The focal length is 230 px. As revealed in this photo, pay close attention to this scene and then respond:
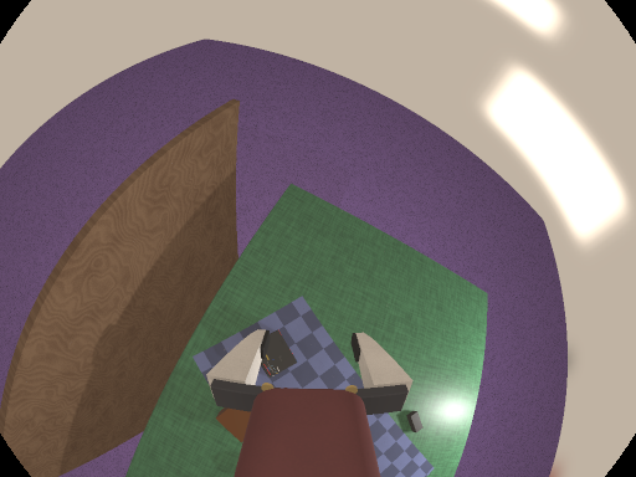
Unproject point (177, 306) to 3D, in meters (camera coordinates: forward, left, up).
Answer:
(0.653, 0.470, -0.226)

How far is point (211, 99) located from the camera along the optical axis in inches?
85.42

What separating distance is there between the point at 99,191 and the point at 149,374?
63.66 inches

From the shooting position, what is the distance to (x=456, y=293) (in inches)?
22.62

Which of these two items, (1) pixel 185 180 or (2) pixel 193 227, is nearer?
(1) pixel 185 180

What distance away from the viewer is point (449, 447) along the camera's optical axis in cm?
34.0

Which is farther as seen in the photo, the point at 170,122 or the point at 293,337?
the point at 170,122

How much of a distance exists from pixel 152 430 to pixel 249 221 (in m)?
1.401

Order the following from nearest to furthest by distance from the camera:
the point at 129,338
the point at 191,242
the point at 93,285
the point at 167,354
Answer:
the point at 93,285 → the point at 129,338 → the point at 191,242 → the point at 167,354

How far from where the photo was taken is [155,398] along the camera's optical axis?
677 millimetres

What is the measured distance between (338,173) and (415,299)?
5.547ft

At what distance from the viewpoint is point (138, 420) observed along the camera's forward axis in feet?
1.738

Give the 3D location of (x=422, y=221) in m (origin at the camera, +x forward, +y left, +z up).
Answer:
(2.062, -1.004, 0.160)

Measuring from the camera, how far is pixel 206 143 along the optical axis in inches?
17.14

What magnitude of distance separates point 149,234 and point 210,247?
1.202ft

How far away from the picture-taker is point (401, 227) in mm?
1932

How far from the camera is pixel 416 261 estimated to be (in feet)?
1.928
